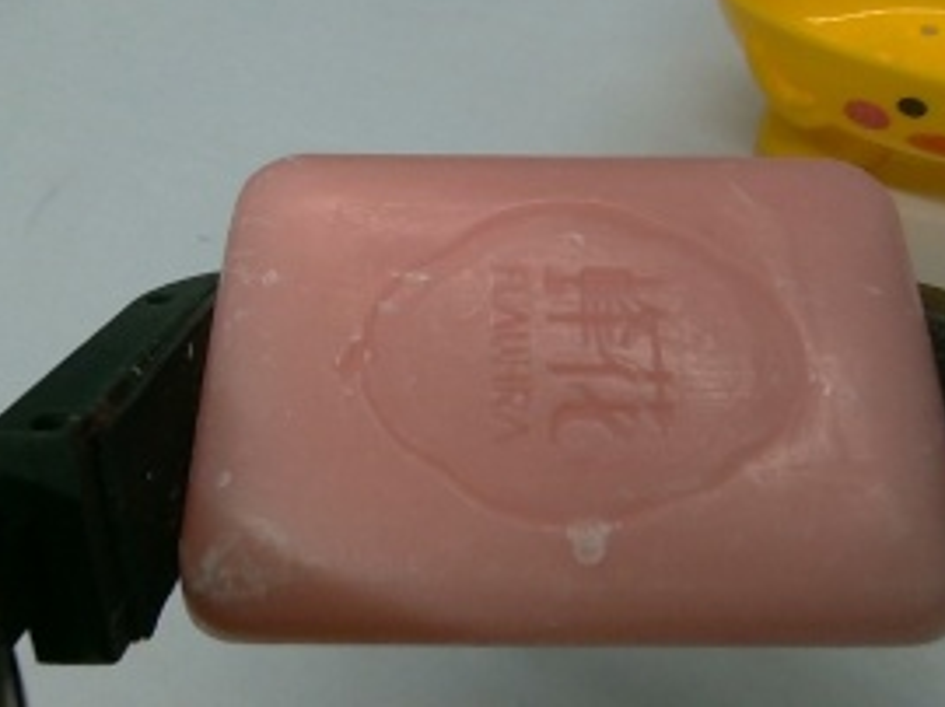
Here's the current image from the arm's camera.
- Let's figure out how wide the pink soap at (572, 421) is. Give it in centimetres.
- I'd estimate 4.8 cm.
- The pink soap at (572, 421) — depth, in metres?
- It's 0.071 m away.
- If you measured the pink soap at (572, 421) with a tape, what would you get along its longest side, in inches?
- My estimate is 2.8 in.
